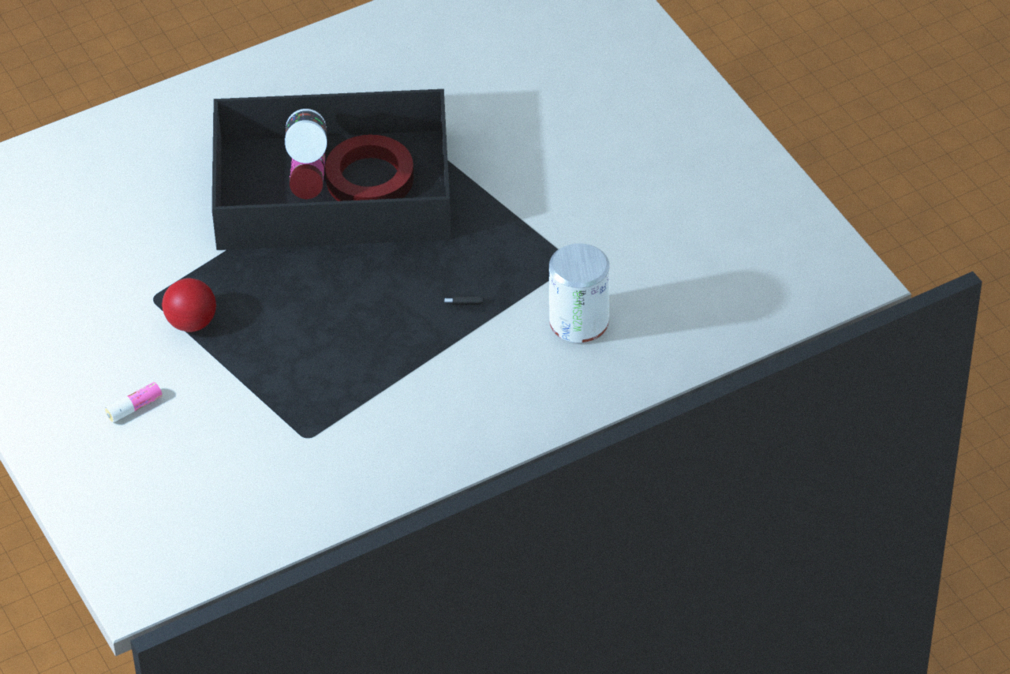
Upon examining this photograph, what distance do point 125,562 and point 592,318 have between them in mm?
650

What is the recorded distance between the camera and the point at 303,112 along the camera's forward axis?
13.621 ft

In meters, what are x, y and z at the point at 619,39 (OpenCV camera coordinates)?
(0.154, -0.403, 4.409)

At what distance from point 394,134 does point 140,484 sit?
655 mm

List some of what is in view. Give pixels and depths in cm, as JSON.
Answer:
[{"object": "can", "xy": [579, 293], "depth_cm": 397.1}, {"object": "bottle", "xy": [305, 136], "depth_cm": 409.2}]

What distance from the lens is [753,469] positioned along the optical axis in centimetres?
395.4

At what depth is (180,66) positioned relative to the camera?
5.52 m

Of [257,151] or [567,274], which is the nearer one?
[567,274]

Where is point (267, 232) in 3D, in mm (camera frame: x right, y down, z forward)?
(-302, -133, 4137)

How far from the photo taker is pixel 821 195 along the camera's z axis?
165.68 inches

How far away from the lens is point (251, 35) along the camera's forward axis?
556.9 centimetres

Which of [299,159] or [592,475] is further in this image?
[299,159]

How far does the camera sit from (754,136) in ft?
14.04

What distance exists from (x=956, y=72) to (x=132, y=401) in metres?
2.01

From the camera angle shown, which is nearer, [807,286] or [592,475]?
[592,475]

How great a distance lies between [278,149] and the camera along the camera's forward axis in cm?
427.2

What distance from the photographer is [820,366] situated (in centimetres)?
387.6

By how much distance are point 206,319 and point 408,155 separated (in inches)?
14.91
